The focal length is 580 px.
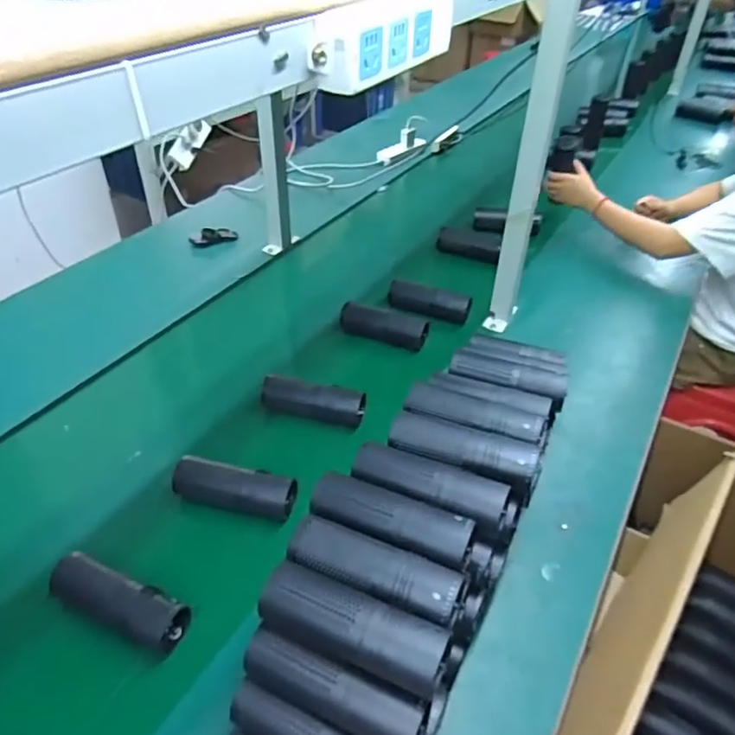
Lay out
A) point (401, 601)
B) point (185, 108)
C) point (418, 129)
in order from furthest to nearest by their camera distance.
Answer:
point (418, 129) > point (401, 601) > point (185, 108)

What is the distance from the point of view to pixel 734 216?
1204mm

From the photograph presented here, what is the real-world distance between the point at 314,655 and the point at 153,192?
1965 millimetres

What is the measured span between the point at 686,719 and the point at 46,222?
6.800 ft

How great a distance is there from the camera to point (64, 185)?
6.265ft

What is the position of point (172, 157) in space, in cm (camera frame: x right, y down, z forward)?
(-68.8, -74.0, 205.5)

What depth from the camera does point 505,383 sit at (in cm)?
79.2

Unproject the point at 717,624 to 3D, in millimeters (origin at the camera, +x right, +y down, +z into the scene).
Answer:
(539, 396, 897)

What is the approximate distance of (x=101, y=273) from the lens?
4.545 ft

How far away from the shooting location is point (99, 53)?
0.293 meters

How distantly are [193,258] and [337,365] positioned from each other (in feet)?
1.556

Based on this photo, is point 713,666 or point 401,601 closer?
point 401,601

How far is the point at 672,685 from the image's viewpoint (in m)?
0.818

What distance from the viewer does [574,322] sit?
1.194m

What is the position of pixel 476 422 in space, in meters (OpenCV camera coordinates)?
(0.125, 0.063, 0.672)

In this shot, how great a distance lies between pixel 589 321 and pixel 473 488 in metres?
0.740

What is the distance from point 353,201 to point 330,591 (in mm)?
1284

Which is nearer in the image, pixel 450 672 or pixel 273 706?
pixel 273 706

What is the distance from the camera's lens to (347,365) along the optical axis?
3.922ft

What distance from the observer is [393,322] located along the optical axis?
1.080 m

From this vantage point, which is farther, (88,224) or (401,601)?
(88,224)

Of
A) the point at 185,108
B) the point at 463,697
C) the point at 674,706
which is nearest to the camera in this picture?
the point at 185,108

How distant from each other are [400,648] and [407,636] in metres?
0.011
